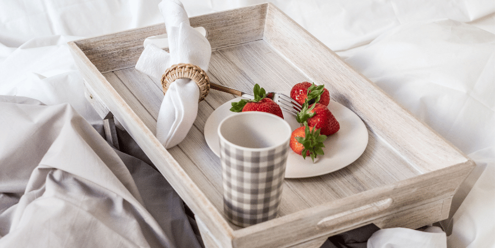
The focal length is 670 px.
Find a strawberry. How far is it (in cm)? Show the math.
Position in the image: (258, 103)
Edge pixels: (232, 102), (279, 106)
Size in pixels = sqrt((279 - 232)^2 + (106 - 102)^2) = 47 px
True size ≈ 6.2 cm
Distance = focal length * true size / size in pixels = 670 * 6.2 / 47 = 88.4 cm
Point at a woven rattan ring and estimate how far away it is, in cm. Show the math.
Position in the image: (188, 74)
Edge pixels: (163, 73), (209, 82)
Size in pixels = sqrt((209 - 163)^2 + (82 - 73)^2) = 47 px
True size ≈ 6.4 cm
Distance = focal length * true size / size in pixels = 670 * 6.4 / 47 = 91.2 cm
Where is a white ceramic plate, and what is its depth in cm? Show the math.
Position in the image: (333, 144)
Edge pixels: (204, 130), (365, 147)
Size in pixels = sqrt((365 - 204)^2 + (147 - 130)^2) = 162 px
True size ≈ 20.9 cm
Distance = focal length * true size / size in pixels = 670 * 20.9 / 162 = 86.4 cm
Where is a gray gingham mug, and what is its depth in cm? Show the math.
Position in the image: (253, 165)
Edge pixels: (248, 225), (256, 111)
Size in pixels = sqrt((256 - 248)^2 + (225 - 111)^2) = 114 px
True size ≈ 12.2 cm
Distance = focal length * true size / size in pixels = 670 * 12.2 / 114 = 71.7 cm
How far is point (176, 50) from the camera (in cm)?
96.5
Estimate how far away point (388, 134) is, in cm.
88.4
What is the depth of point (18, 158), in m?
0.880
